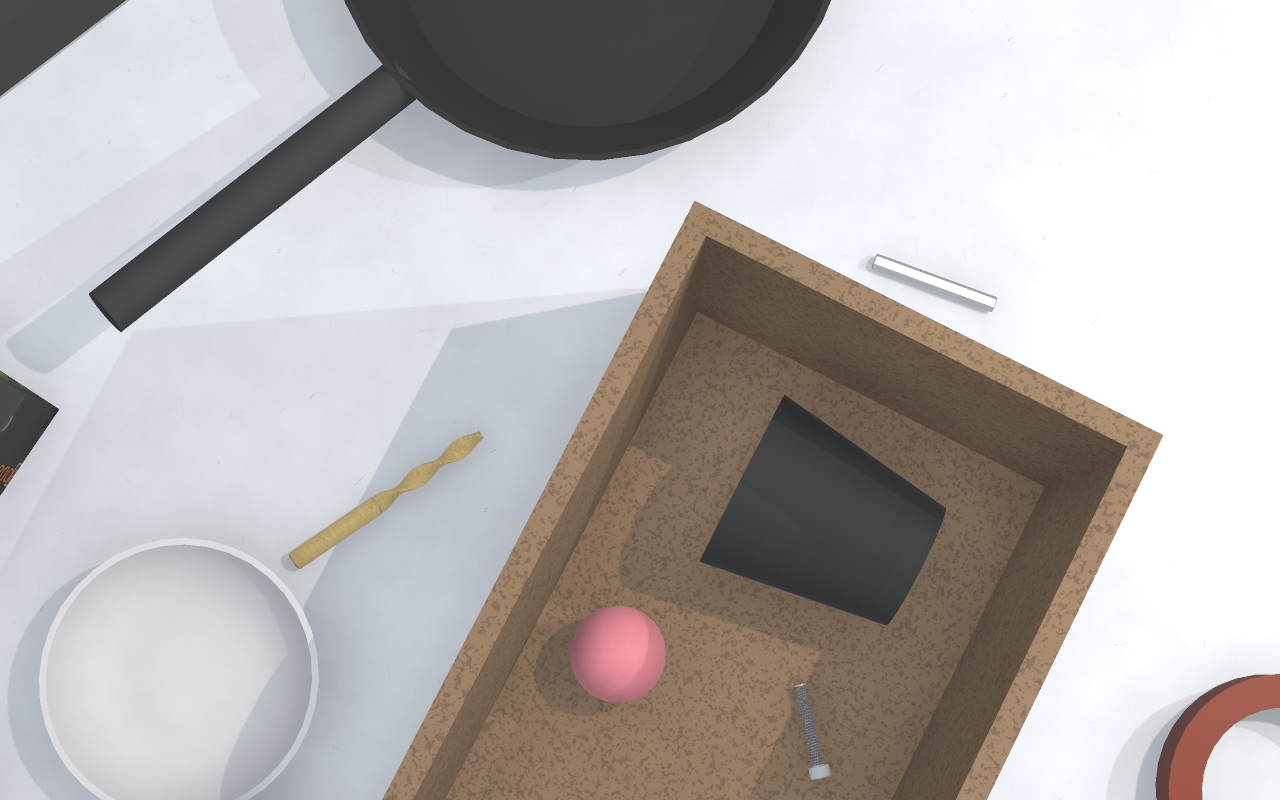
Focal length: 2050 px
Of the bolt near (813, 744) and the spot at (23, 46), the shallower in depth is the bolt near (813, 744).
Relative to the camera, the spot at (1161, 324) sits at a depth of 95.5 cm.
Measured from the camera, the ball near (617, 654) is 89.1 cm away.
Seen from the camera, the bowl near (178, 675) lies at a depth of 93.3 cm.
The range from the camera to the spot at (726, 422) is 94.7 cm.
